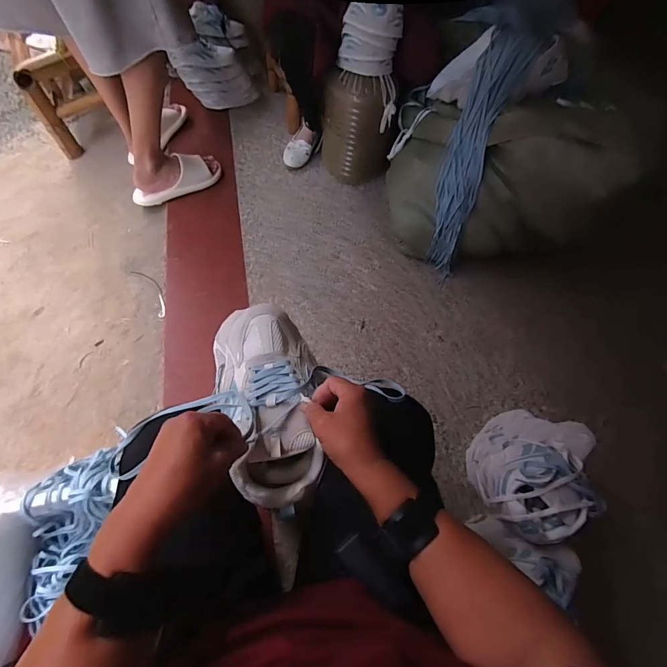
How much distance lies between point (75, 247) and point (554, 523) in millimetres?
1334

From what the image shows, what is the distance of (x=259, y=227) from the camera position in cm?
114.8

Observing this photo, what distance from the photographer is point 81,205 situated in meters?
1.182

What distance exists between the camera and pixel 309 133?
1.263 meters

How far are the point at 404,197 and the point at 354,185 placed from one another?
8.95 inches

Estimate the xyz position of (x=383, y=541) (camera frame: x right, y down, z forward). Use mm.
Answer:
(45, 185, 346)

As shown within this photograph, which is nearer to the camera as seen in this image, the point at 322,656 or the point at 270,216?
the point at 322,656

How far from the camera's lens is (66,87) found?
44.92 inches

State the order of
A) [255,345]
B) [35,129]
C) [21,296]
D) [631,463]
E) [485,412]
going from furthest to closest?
[35,129]
[631,463]
[21,296]
[485,412]
[255,345]

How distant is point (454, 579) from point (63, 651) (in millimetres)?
273

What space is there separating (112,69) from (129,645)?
1066 mm

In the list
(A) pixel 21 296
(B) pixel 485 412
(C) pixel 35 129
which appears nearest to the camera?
(B) pixel 485 412

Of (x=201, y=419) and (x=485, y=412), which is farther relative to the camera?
(x=485, y=412)

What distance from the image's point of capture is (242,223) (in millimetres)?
1147

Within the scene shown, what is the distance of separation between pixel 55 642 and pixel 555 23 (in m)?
1.858

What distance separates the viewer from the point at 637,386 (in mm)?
1132

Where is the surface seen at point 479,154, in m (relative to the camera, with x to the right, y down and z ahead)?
(0.348, -0.426, 0.894)

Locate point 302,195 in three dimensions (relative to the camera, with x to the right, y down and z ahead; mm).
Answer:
(-99, -444, 1216)

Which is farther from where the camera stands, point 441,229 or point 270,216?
point 270,216

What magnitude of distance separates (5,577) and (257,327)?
63.5 centimetres

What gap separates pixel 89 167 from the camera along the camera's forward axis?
1.252 m

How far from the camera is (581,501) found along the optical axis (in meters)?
0.601

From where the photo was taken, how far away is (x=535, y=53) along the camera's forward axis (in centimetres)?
85.8
